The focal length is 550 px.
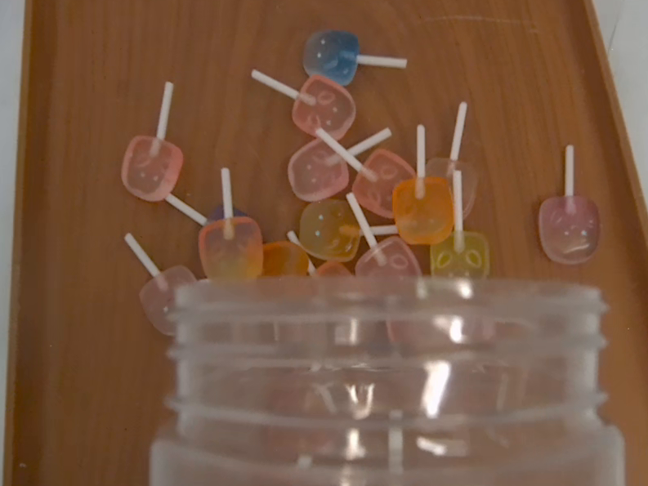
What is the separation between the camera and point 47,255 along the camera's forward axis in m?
0.224

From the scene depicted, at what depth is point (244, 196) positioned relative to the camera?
216 millimetres

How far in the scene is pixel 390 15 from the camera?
0.751 feet

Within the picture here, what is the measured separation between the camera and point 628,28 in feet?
0.691

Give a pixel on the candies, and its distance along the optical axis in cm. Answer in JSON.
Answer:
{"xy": [422, 209], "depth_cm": 18.6}

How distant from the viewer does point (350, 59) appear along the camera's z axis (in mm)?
223

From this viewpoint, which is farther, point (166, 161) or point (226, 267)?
point (166, 161)

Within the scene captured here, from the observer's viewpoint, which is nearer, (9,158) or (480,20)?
(480,20)

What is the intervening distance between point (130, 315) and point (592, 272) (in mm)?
166

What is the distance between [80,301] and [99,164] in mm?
52

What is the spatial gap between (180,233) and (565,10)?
0.169 metres

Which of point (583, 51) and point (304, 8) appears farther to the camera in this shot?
point (304, 8)

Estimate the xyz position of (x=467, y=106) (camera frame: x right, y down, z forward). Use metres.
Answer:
(0.056, -0.048, 0.210)

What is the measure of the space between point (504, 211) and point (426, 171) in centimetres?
3.1

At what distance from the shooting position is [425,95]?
215 millimetres

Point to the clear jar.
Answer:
(385, 464)

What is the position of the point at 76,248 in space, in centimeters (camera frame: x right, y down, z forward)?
(-9.1, 0.3, 22.3)

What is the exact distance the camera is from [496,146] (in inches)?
7.98

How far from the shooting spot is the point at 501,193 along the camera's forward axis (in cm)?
19.7
